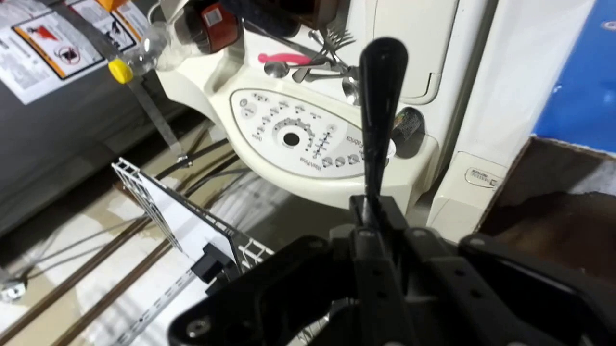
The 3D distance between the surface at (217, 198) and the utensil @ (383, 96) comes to 0.872 metres.
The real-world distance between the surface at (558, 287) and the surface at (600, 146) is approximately 0.140 metres.
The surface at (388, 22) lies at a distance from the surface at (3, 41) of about 0.793 metres.
